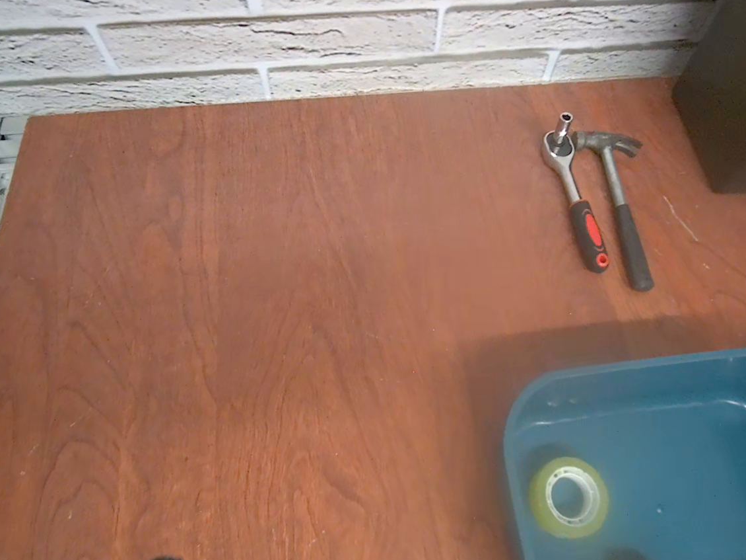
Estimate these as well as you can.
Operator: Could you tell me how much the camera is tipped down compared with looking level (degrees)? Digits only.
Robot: 60
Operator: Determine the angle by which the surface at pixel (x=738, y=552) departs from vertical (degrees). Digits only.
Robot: 89
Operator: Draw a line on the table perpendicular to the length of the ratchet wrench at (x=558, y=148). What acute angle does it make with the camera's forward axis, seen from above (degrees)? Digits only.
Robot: 89
